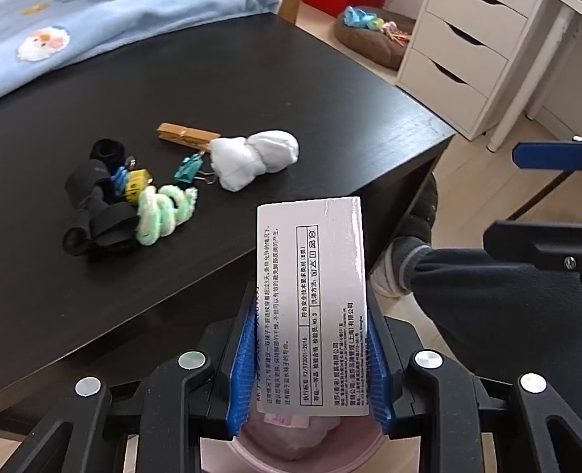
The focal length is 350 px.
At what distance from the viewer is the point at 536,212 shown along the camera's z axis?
87.2cm

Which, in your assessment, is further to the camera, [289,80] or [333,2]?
[333,2]

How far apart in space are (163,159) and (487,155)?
104.9 centimetres

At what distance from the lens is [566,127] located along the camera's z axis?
3.676 ft

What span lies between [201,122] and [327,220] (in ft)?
0.882

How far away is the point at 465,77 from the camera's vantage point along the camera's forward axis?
0.917 m

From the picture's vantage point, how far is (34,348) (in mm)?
185

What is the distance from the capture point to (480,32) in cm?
78.9

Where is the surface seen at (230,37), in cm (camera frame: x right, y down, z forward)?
(-9.2, -28.7, 44.8)

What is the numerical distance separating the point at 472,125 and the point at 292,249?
3.706 ft

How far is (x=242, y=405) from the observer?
8.0cm

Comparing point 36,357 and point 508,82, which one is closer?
point 36,357

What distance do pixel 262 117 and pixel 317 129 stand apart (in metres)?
0.058

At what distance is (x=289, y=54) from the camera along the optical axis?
434 millimetres

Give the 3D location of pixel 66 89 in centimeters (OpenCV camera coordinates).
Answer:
(-28.5, -17.5, 34.4)

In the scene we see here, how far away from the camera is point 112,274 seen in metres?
0.228

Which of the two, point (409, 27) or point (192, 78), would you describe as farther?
point (409, 27)
